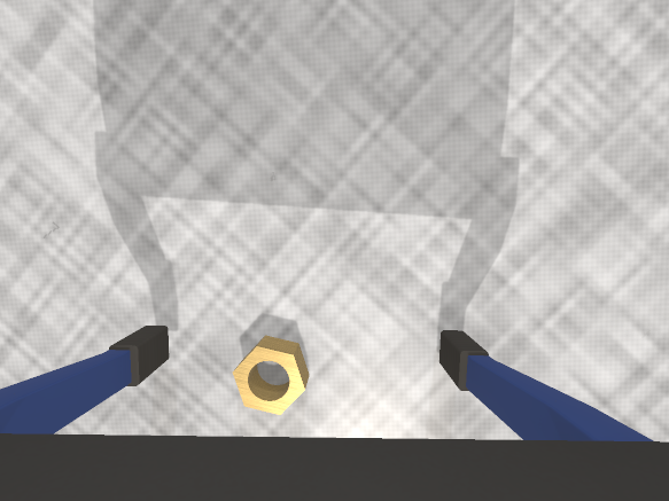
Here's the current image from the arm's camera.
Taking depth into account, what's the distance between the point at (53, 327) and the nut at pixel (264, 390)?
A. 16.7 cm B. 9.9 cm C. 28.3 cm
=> B.
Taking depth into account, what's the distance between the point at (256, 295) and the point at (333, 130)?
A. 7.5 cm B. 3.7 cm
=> A.
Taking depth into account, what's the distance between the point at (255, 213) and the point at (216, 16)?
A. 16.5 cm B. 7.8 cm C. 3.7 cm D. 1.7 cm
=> B.
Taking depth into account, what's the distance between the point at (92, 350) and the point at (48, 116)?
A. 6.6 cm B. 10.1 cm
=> B.
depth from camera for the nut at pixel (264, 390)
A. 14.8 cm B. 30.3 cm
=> A.
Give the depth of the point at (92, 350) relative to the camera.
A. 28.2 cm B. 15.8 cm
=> B.
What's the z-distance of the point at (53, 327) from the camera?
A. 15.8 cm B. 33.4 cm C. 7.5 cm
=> A.
